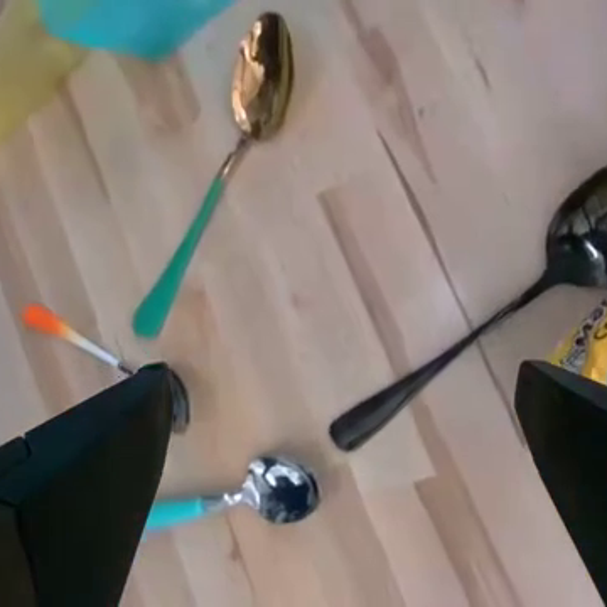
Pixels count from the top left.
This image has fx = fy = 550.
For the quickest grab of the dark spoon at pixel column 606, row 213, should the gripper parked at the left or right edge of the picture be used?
Right

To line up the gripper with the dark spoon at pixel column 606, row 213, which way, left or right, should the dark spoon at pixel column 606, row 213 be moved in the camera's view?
Left

